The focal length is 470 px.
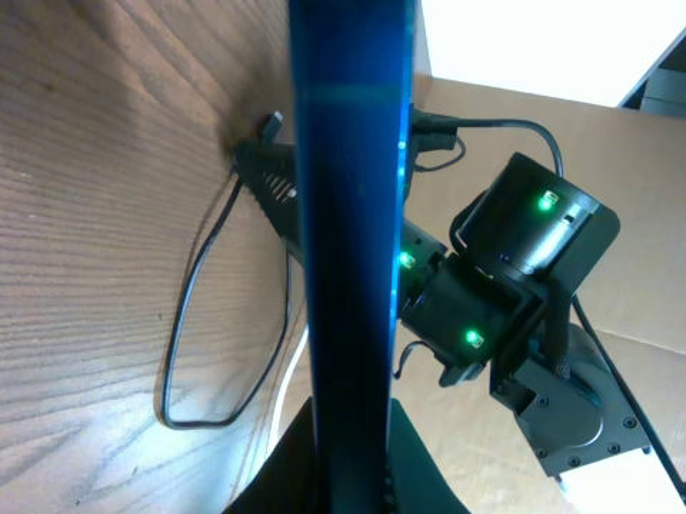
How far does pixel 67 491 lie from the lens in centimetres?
26.2

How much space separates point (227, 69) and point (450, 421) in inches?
30.87

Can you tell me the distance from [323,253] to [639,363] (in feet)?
3.018

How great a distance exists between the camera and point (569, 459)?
0.812 feet

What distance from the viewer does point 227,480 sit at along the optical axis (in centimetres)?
50.0

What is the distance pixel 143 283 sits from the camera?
0.901 ft

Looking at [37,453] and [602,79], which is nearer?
[37,453]

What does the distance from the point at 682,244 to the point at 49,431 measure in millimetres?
919

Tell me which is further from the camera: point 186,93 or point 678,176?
point 678,176

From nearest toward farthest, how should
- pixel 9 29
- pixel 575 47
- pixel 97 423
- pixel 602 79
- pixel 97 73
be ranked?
pixel 9 29 → pixel 97 73 → pixel 97 423 → pixel 575 47 → pixel 602 79

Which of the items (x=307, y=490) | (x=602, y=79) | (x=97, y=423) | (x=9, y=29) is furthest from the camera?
(x=602, y=79)

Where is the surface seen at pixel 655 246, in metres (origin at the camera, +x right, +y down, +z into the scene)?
(0.548, -0.019, 0.791)

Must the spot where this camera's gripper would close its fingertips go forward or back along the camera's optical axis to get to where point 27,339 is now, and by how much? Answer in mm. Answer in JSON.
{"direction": "forward", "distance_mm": 113}

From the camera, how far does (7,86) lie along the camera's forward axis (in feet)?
0.557

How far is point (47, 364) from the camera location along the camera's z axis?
0.731ft

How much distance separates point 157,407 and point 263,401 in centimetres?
21.9

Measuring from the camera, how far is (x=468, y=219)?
0.263 m

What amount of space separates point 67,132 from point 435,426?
2.767 ft

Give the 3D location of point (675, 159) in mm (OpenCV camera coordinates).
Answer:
(584, -172, 789)

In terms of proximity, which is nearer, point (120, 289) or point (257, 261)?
point (120, 289)

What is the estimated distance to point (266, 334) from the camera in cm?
48.7

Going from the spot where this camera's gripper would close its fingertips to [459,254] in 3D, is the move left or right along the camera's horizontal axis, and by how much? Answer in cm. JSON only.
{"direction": "right", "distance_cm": 6.8}

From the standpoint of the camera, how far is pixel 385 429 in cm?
6.3

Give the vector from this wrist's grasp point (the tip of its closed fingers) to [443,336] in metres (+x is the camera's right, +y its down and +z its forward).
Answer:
(0.056, 0.012, 0.170)

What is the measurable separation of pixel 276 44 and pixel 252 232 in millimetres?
146

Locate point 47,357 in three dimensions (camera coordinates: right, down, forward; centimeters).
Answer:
(-13.9, 4.8, 22.2)

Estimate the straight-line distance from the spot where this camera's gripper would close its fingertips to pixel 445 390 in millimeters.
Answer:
846
